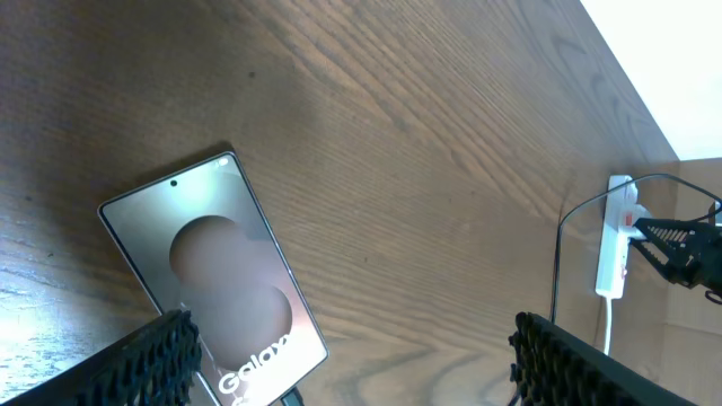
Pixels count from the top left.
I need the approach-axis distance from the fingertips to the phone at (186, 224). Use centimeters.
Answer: The phone at (186, 224): 11.0 cm.
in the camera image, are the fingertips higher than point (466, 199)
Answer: No.
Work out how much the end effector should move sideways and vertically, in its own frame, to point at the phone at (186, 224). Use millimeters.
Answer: Move the gripper 100 mm left and 30 mm down.
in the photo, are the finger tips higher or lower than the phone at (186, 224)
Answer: In the photo, the finger tips appear lower than the phone at (186, 224).
